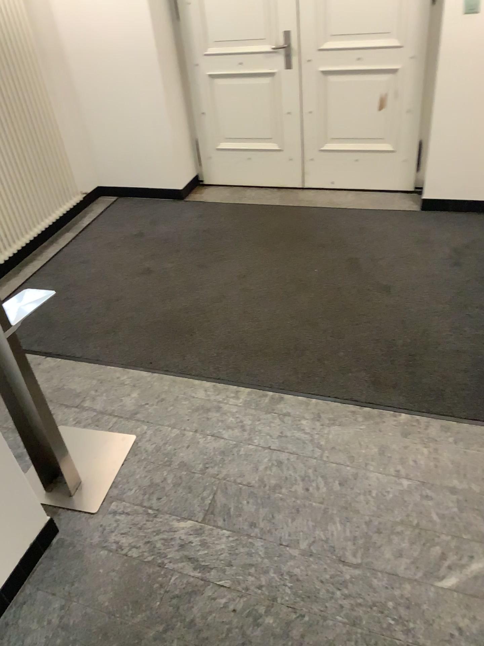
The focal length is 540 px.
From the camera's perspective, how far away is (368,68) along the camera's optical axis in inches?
145

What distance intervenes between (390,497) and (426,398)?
55 centimetres

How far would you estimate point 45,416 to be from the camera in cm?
212

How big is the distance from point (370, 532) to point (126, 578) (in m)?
0.89

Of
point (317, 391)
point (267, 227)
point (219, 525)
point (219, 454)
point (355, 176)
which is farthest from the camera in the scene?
point (355, 176)

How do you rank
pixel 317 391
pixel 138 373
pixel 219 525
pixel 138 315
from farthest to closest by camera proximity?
1. pixel 138 315
2. pixel 138 373
3. pixel 317 391
4. pixel 219 525

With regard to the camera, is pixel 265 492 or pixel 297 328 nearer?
pixel 265 492

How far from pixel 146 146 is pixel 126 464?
2834 mm

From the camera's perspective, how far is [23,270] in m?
3.73

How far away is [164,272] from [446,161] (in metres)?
2.04

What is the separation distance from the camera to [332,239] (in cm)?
368

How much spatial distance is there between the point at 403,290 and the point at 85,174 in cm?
281

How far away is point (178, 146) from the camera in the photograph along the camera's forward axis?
4.34 metres

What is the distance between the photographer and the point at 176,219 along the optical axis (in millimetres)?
4164

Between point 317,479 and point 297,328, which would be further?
point 297,328

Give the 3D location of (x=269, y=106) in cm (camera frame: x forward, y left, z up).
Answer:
(408, -22, 160)

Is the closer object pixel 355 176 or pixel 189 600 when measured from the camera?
pixel 189 600

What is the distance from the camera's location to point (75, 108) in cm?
417

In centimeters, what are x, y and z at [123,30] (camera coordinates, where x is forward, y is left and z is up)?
(380, 83, 203)

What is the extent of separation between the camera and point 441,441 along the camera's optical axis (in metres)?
2.22

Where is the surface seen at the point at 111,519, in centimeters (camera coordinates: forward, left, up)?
(209, 51, -79)

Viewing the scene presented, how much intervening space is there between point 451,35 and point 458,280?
4.82 feet

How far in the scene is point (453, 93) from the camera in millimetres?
3346
